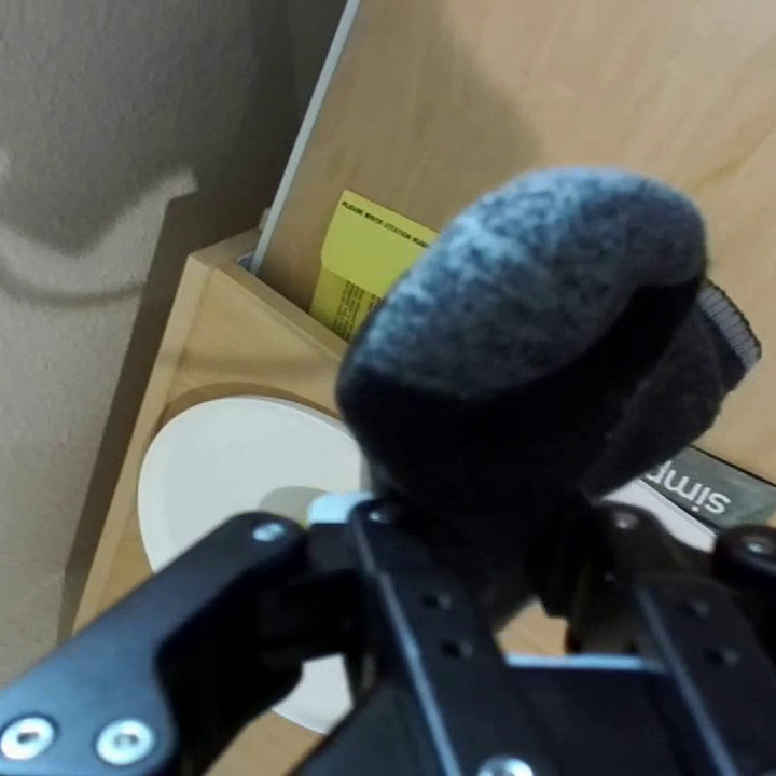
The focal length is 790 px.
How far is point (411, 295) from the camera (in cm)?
11.7
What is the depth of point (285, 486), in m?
0.551
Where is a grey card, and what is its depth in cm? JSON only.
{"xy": [725, 497], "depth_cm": 40.0}
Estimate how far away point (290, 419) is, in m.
0.519
